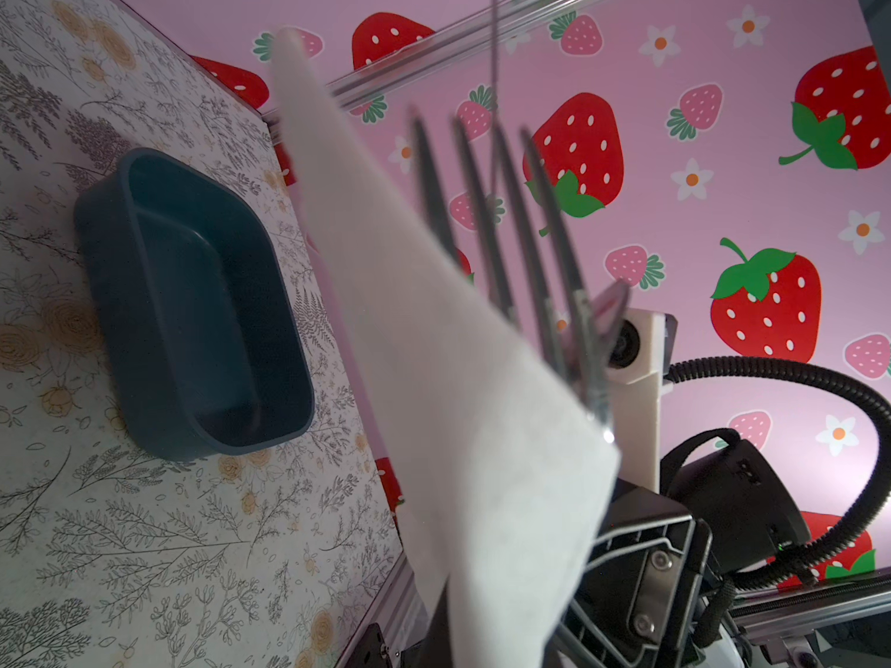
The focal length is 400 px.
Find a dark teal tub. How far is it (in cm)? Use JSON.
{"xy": [186, 291], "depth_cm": 38.9}
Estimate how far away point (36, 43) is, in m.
0.323
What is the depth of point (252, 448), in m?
0.325
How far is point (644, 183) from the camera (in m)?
0.642
